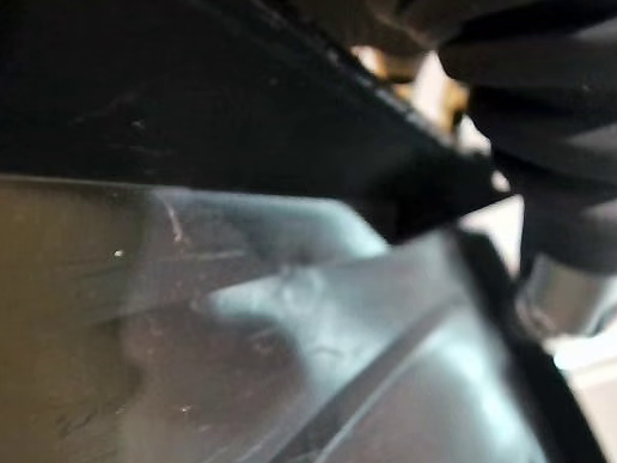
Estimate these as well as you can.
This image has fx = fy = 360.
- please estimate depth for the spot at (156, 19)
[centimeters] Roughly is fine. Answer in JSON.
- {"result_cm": 5}
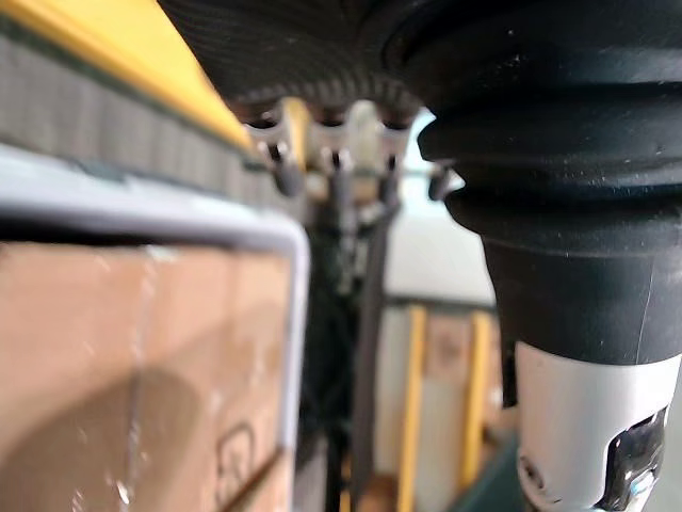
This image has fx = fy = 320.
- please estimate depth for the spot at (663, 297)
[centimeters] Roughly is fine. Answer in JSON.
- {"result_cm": 6}
